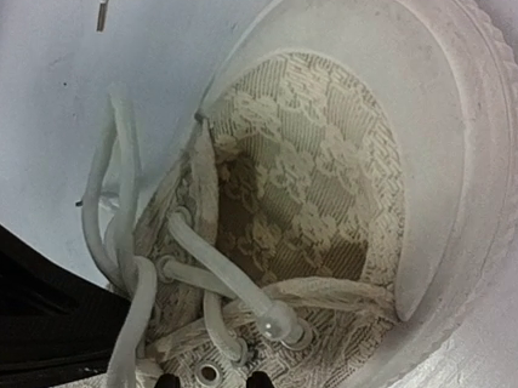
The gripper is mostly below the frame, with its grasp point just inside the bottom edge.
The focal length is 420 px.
how far forward along the tool axis is the eyelet located at <208, 372> relative to the finger tips
Report lengths in metres.
0.014 m
Looking at the image, how far left or right of the fingertips is the eyelet located at <208, 372> (metres)?
0.004 m left
